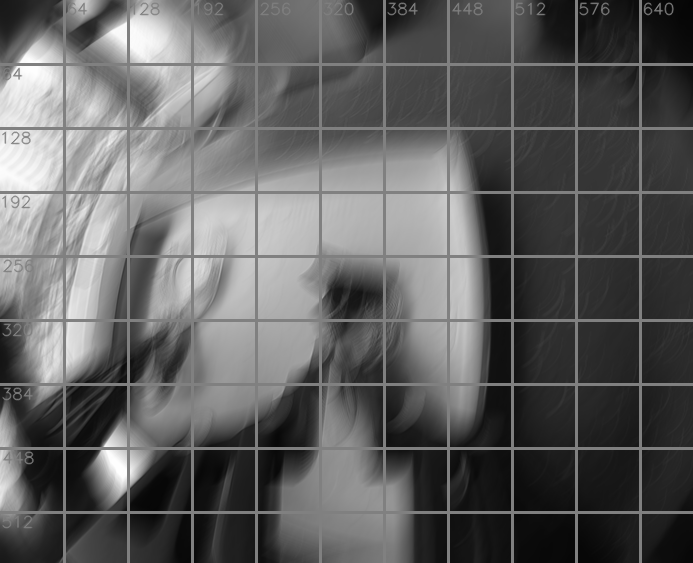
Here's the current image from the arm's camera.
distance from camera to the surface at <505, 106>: 14 cm.
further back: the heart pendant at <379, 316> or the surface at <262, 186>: The surface at <262, 186>.
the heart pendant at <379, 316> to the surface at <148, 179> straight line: 42 cm.
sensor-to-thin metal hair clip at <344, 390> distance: 13 cm.
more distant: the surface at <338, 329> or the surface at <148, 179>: The surface at <148, 179>.
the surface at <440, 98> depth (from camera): 16 cm.
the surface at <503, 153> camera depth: 13 cm.
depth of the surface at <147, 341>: 17 cm.
